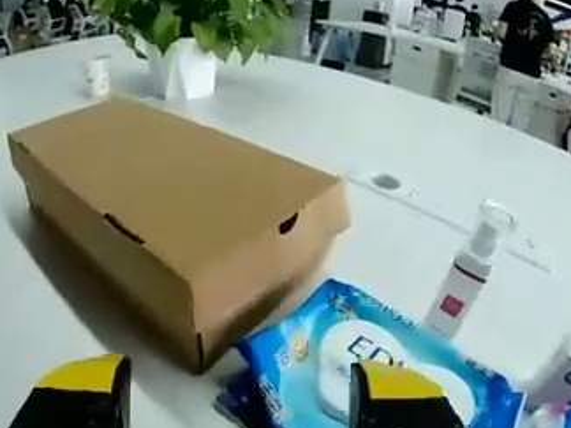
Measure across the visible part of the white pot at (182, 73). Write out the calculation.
Physical size ≈ 13.4 cm
Edges: (150, 72), (215, 66)
Size in the image = √((215 − 150)² + (72 − 66)²) = 65 px
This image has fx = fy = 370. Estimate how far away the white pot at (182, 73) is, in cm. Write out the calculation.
Depth = focal length × physical size ÷ size in the image = 370 × 13.4 ÷ 65 = 76.3 cm
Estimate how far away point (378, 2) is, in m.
4.721
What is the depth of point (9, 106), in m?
0.703
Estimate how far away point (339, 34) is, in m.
3.834
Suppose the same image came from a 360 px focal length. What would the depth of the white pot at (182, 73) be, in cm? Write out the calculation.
Depth = focal length × physical size ÷ size in the image = 360 × 13.4 ÷ 65 = 74.2 cm
